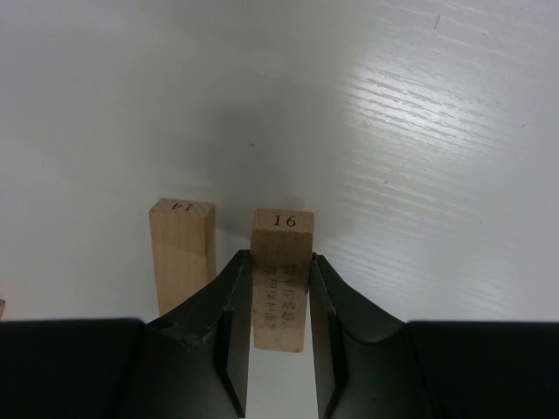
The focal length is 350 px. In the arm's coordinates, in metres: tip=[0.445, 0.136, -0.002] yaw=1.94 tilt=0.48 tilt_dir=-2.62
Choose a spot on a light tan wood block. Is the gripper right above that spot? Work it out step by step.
Light tan wood block: at (281, 280)
Spot straight below the gripper: (279, 263)
Gap right in the image ≈ 0.002 m
Gap up in the image ≈ -0.001 m
Image right, in the arm's axes = (cos(yaw), sin(yaw)) = (cos(1.94), sin(1.94)) = (-0.361, 0.933)
Image up, in the arm's axes = (-sin(yaw), cos(yaw)) = (-0.933, -0.361)
Move = gap right × image right + gap up × image up = 0.002 × (-0.361, 0.933) + (-0.001) × (-0.933, -0.361) = (0.000, 0.002) m
New position = tip + move = (0.445, 0.136) + (0.000, 0.002) = (0.445, 0.138) m
Length of the move = √(0.000² + 0.002²) = 0.002 m
Lined up (within 0.02 m)? 0.002 < 0.02, so yes
